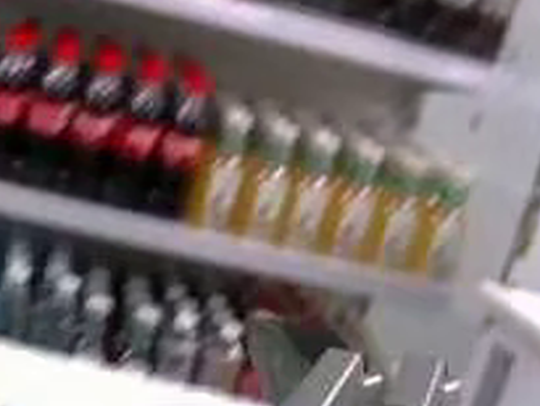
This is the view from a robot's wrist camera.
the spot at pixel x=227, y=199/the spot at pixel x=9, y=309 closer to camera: the spot at pixel x=9, y=309
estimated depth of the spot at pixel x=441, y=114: 1475 mm
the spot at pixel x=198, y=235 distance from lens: 1160 mm
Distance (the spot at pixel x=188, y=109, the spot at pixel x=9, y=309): 352 mm
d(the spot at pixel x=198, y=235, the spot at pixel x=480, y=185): 563 mm
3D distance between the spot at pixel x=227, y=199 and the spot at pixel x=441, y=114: 454 mm
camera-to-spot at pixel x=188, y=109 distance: 1152 mm
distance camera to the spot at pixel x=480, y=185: 1522 mm
